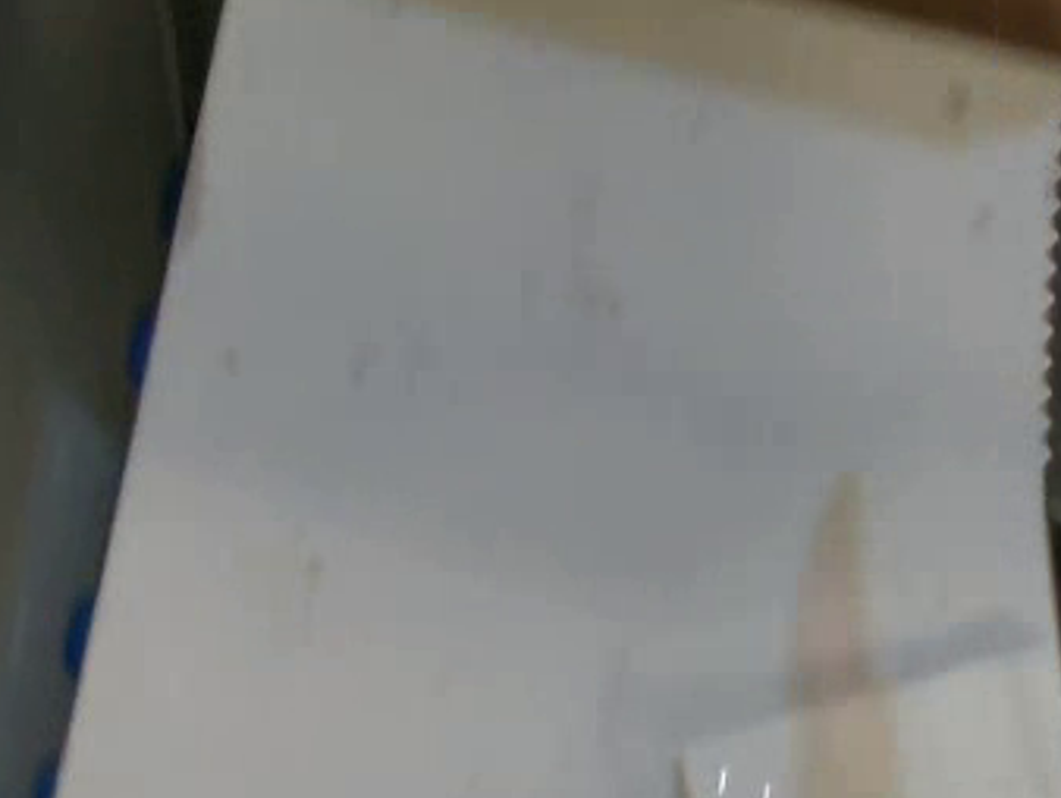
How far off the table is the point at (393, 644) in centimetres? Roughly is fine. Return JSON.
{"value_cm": 0}
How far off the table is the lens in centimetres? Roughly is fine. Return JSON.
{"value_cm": 36}
